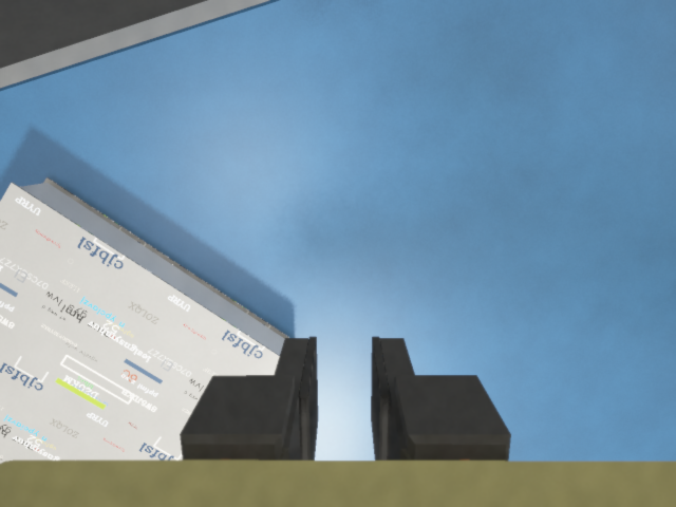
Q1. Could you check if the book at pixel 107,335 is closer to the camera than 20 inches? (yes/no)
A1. Yes.

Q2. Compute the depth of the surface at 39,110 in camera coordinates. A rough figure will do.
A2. 22 centimetres.

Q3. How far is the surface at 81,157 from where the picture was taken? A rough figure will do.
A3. 22 centimetres.

